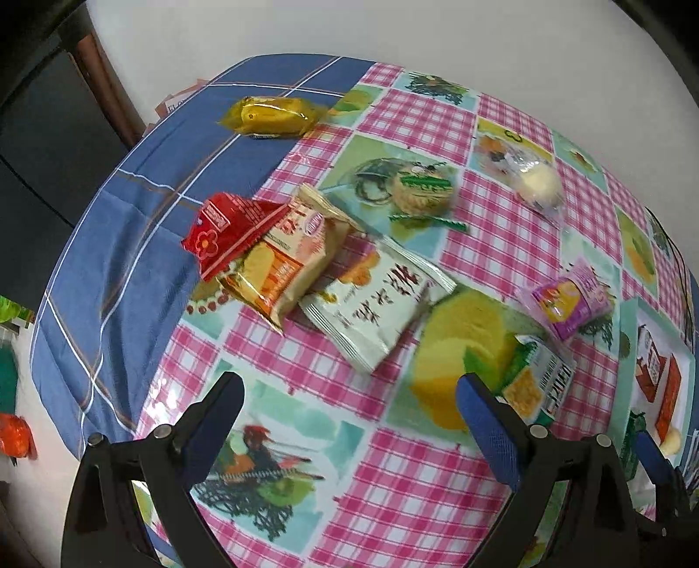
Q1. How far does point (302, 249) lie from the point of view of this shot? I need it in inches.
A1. 7 in

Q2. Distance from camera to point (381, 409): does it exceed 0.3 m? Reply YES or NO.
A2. NO

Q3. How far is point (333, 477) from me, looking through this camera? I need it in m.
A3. 0.15 m

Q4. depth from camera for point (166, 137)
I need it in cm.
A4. 27 cm

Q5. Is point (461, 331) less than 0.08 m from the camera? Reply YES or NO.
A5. NO

